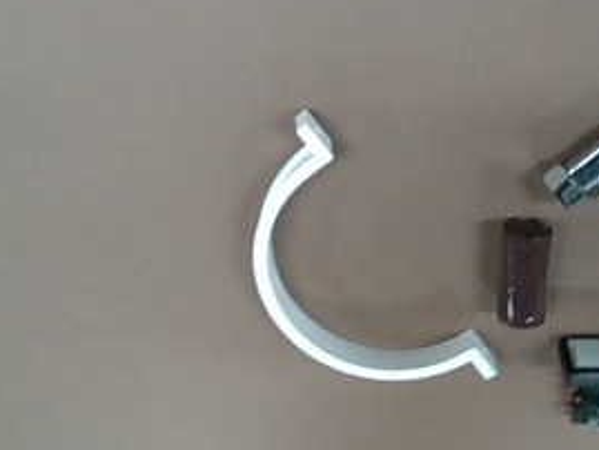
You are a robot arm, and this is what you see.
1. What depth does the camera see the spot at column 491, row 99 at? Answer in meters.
~0.476 meters
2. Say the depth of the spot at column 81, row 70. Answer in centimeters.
~49.3 centimeters
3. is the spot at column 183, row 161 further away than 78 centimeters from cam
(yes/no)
no
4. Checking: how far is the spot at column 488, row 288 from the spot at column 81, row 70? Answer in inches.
~10.7 inches
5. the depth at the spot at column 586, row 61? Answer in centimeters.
~46.2 centimeters
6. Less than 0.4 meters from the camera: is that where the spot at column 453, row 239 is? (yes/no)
no
